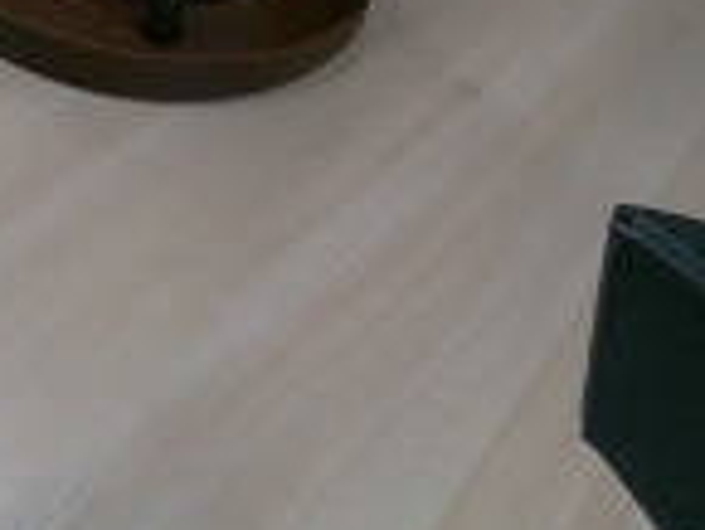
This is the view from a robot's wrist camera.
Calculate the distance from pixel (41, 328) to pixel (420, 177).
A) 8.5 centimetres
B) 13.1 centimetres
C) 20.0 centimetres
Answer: A
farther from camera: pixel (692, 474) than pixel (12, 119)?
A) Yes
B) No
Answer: B
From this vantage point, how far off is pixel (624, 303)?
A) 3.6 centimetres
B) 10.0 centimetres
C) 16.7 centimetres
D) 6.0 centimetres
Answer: B
